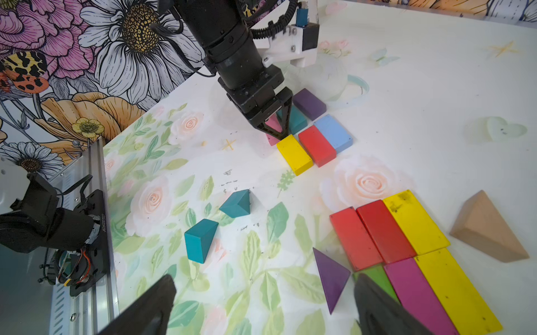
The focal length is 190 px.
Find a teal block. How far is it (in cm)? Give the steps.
Pixel: (200, 234)
Opposite edges: (184, 234), (210, 243)
Size in pixels = √((210 − 184)² + (243 − 234)²) = 28 px
True size ≈ 3.9 cm
Distance = focal length × true size / size in pixels = 190 × 3.9 / 28 = 26.5 cm
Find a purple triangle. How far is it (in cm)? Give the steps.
Pixel: (334, 275)
Opposite edges: (321, 281), (350, 273)
Size in pixels = √((350 − 321)² + (281 − 273)²) = 30 px
True size ≈ 2.9 cm
Distance = focal length × true size / size in pixels = 190 × 2.9 / 30 = 18.4 cm
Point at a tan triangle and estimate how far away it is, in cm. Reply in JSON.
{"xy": [482, 228], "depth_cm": 16.4}
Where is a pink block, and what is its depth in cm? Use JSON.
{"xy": [418, 299], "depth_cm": 16.7}
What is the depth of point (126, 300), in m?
0.282
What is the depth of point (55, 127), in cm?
47.7
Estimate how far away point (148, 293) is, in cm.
7.9
